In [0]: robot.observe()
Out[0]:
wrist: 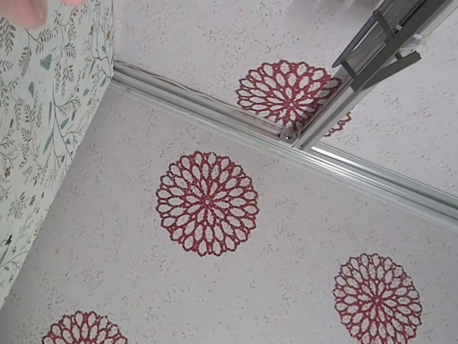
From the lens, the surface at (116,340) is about 26 inches away.
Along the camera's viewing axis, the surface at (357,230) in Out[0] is 34 inches out.
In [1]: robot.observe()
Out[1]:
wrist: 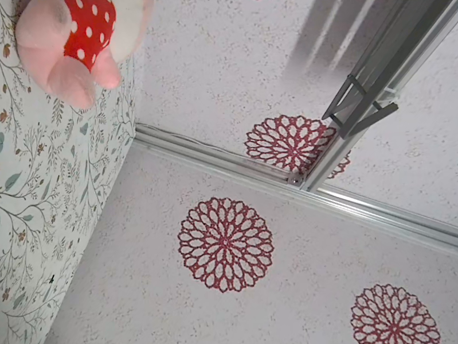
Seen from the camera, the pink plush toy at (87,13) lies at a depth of 13 inches.
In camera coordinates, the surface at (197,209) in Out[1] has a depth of 35 inches.
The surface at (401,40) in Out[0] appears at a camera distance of 18 inches.
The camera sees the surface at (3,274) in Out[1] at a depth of 16 inches.
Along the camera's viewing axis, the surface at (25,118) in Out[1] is 15 inches out.
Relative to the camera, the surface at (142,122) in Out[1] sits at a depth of 37 inches.
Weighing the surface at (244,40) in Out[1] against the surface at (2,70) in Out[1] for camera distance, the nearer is the surface at (2,70) in Out[1].
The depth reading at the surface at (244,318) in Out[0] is 29 inches.
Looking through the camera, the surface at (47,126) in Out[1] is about 17 inches away.
